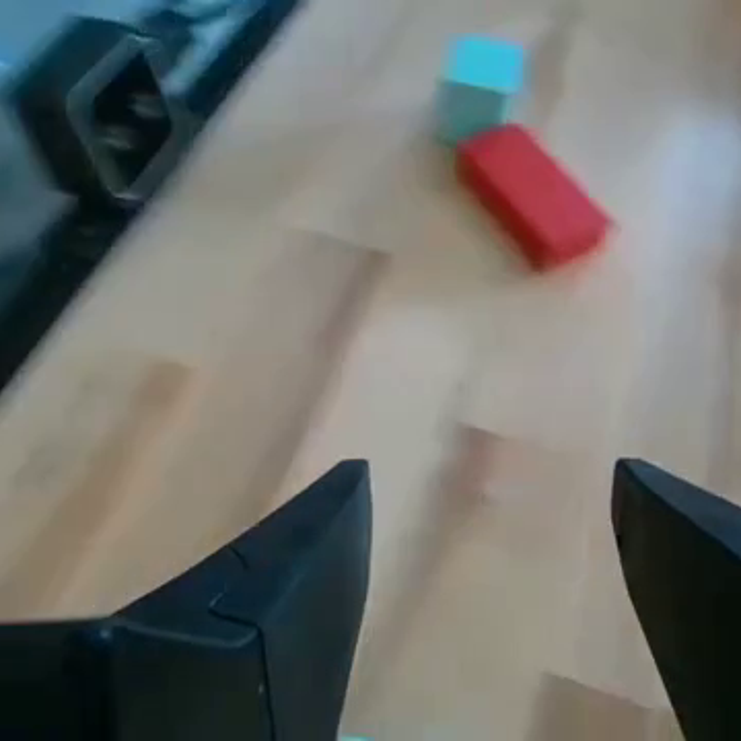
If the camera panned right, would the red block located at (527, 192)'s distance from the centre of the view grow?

No.

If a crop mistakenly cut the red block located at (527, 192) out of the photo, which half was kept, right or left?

Left.

